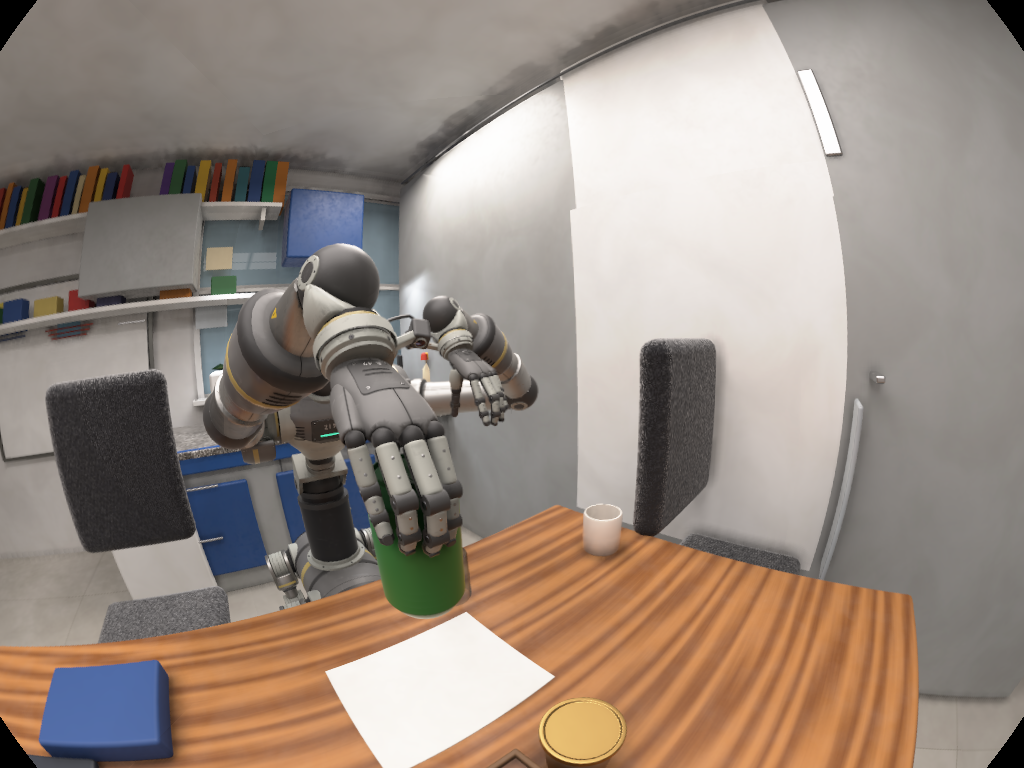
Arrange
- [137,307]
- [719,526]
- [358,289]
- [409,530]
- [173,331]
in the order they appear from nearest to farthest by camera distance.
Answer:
[409,530] < [358,289] < [719,526] < [137,307] < [173,331]

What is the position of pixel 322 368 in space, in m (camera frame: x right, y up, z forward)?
(-0.137, 0.011, 0.242)

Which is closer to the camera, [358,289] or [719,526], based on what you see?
[358,289]

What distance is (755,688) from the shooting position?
31.3 cm

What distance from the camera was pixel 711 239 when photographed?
3.316 ft

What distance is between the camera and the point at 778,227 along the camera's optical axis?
83.6cm

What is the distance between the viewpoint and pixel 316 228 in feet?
6.789

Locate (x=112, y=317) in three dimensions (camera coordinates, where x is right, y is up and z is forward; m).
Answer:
(-2.616, 0.435, 1.348)

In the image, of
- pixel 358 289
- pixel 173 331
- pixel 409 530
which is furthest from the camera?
pixel 173 331

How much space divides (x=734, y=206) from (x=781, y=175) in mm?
199

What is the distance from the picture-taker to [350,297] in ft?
0.873

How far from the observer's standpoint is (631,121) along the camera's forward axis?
1.126 metres

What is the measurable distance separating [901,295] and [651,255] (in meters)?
0.862

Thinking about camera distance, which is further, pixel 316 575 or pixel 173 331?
pixel 173 331

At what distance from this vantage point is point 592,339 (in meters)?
1.425

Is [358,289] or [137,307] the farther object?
[137,307]

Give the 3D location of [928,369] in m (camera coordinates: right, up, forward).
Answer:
(1.137, 0.040, 0.534)

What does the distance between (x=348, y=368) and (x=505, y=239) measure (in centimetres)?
165.6

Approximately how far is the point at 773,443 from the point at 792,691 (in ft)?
2.668

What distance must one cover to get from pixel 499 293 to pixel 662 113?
1.137 meters

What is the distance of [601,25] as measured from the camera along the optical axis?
41.58 inches

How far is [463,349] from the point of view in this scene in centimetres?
63.1

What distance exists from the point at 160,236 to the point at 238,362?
7.597ft
